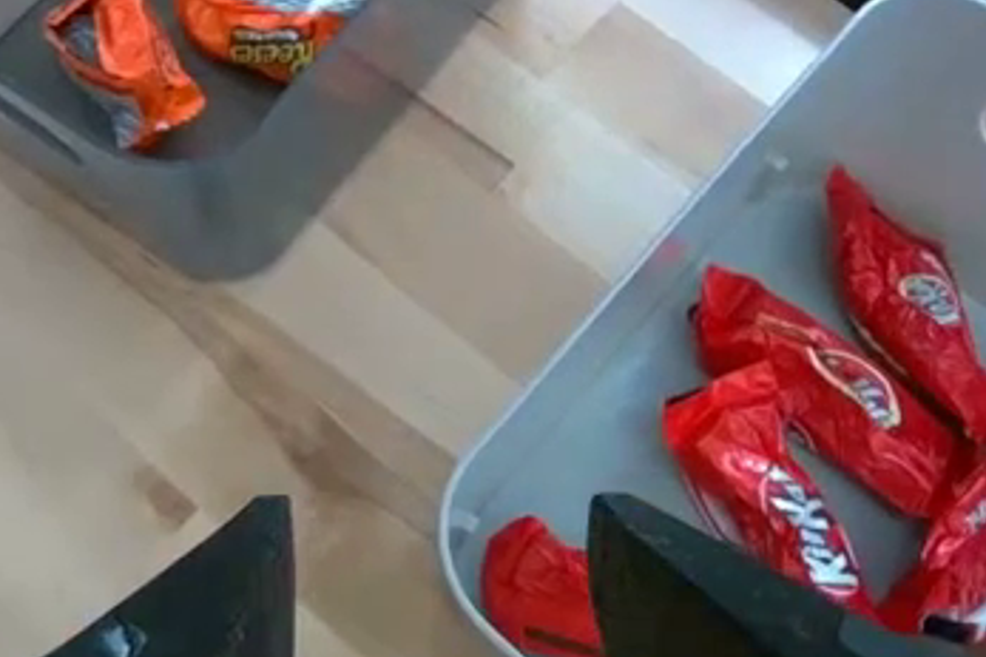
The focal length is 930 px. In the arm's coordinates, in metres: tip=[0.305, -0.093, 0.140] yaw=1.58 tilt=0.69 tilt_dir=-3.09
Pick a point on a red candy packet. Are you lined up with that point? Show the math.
Red candy packet: pixel (538, 595)
Where the gripper would land if lowered straight down: (435, 632)
Offset right in the image ≈ 0.025 m
Offset up in the image ≈ 0.008 m
Image right, in the arm's axes = (cos(yaw), sin(yaw)) = (cos(1.58), sin(1.58)) = (-0.009, 1.000)
Image up, in the arm's axes = (-sin(yaw), cos(yaw)) = (-1.000, -0.009)
Move = offset right * image right + offset up * image up = 0.025 * (-0.009, 1.000) + 0.008 * (-1.000, -0.009) = (-0.008, 0.025) m
New position = tip + move = (0.305, -0.093) + (-0.008, 0.025) = (0.297, -0.068) m
Length of the move = sqrt((-0.008)^2 + 0.025^2) = 0.026 m
Lined up (within 0.02 m)? 0.026 >= 0.02, so no
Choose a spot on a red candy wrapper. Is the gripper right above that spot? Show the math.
Red candy wrapper: pixel (899, 282)
Where the gripper would land if lowered straight down: (435, 632)
Offset right in the image ≈ 0.131 m
Offset up in the image ≈ 0.094 m
Image right, in the arm's axes = (cos(yaw), sin(yaw)) = (cos(1.58), sin(1.58)) = (-0.009, 1.000)
Image up, in the arm's axes = (-sin(yaw), cos(yaw)) = (-1.000, -0.009)
Move = offset right * image right + offset up * image up = 0.131 * (-0.009, 1.000) + 0.094 * (-1.000, -0.009) = (-0.095, 0.130) m
New position = tip + move = (0.305, -0.093) + (-0.095, 0.130) = (0.210, 0.037) m
Length of the move = sqrt((-0.095)^2 + 0.130^2) = 0.161 m
Lined up (within 0.02 m)? 0.161 >= 0.02, so no
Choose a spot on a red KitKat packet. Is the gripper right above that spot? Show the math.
Red KitKat packet: pixel (873, 430)
Where the gripper would land if lowered straight down: (435, 632)
Offset right in the image ≈ 0.117 m
Offset up in the image ≈ 0.052 m
Image right, in the arm's axes = (cos(yaw), sin(yaw)) = (cos(1.58), sin(1.58)) = (-0.009, 1.000)
Image up, in the arm's axes = (-sin(yaw), cos(yaw)) = (-1.000, -0.009)
Move = offset right * image right + offset up * image up = 0.117 * (-0.009, 1.000) + 0.052 * (-1.000, -0.009) = (-0.053, 0.117) m
New position = tip + move = (0.305, -0.093) + (-0.053, 0.117) = (0.252, 0.024) m
Length of the move = sqrt((-0.053)^2 + 0.117^2) = 0.128 m
Lined up (within 0.02 m)? 0.128 >= 0.02, so no
